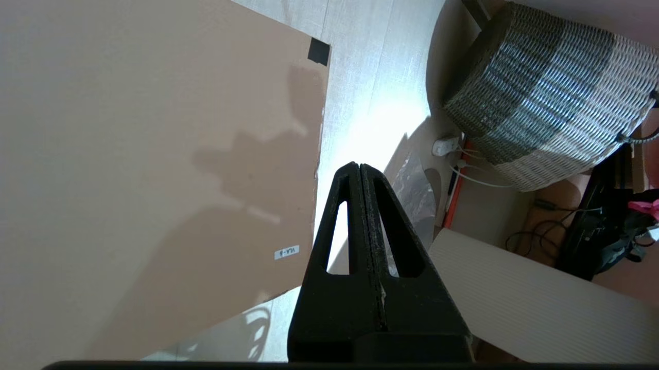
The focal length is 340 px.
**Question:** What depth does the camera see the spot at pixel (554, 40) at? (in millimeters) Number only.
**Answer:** 726

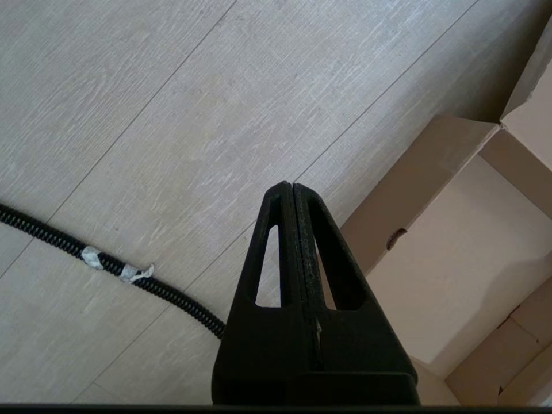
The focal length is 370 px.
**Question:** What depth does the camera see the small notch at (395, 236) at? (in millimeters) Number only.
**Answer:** 408

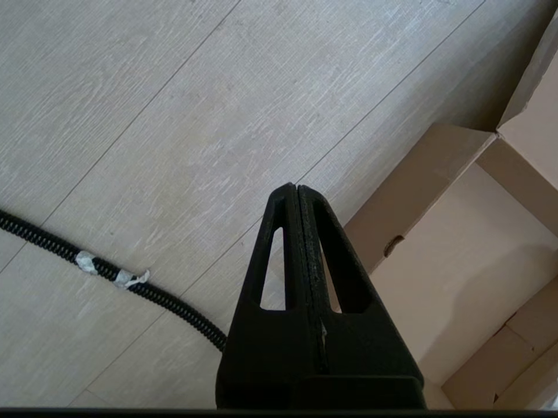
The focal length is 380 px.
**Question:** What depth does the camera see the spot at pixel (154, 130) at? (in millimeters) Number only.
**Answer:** 462

